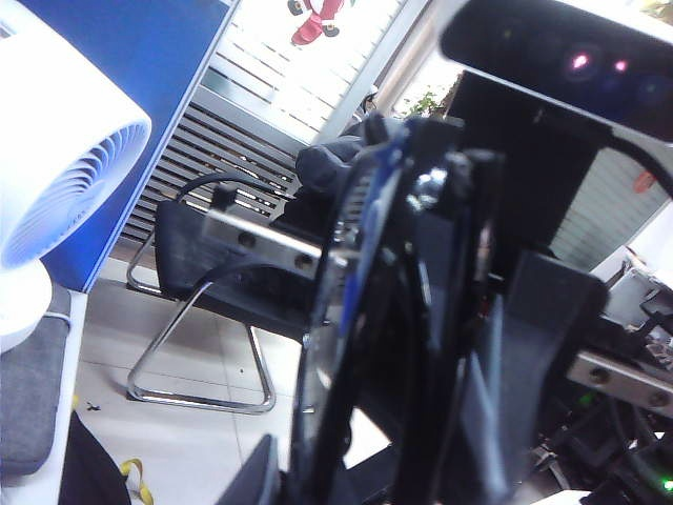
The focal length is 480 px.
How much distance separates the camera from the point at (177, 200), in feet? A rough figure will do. ~5 ft
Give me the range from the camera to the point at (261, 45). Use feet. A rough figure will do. ~5 ft
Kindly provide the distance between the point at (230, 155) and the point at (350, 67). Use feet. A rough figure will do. ~2 ft
